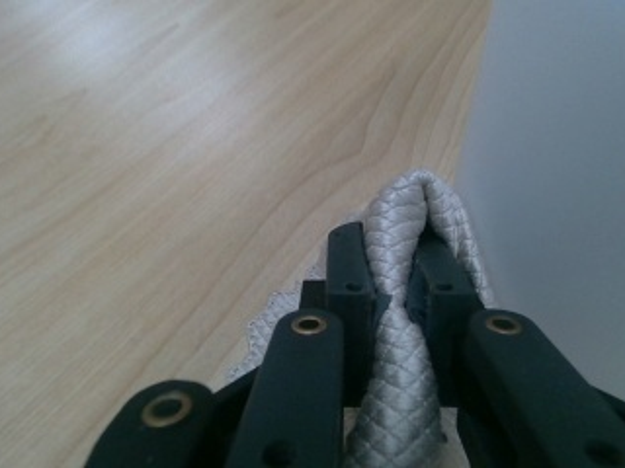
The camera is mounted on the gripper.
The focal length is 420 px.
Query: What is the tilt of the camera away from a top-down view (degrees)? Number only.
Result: 34
